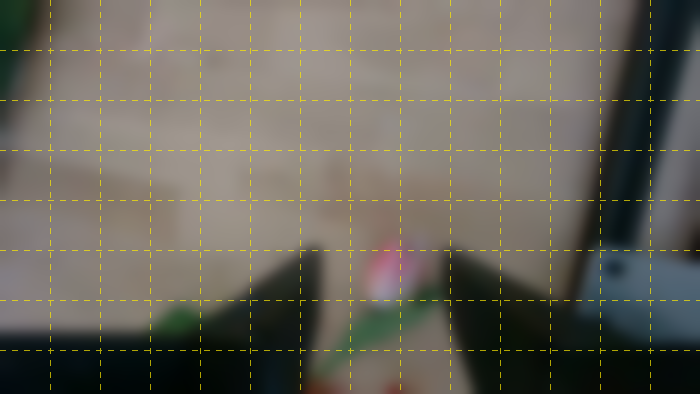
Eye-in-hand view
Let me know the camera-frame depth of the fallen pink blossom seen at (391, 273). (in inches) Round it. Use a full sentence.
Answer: The estimated depth of the fallen pink blossom seen at (391, 273) from the camera is 8 in.
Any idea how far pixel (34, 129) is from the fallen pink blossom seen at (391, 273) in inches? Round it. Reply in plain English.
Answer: Straight-line distance, pixel (34, 129) to the fallen pink blossom seen at (391, 273): 14 in.
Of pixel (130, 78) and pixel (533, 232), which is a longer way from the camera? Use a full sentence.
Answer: Comparing pixel (533, 232) and pixel (130, 78), the more distant object is pixel (130, 78).
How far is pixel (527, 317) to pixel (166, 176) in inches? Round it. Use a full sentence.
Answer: Between pixel (527, 317) and pixel (166, 176), the distance is 11 in.
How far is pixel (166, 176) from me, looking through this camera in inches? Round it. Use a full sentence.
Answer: The camera is separated from pixel (166, 176) by 11 in.
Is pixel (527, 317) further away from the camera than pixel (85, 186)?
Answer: no
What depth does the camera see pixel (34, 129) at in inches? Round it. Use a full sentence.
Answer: The camera sees pixel (34, 129) at a depth of 13 in.
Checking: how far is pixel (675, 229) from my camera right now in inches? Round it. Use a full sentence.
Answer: Pixel (675, 229) sits 8 in from the camera.
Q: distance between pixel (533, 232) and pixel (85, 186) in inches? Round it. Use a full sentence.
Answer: The vector from pixel (533, 232) to pixel (85, 186) has a length of 14 in.
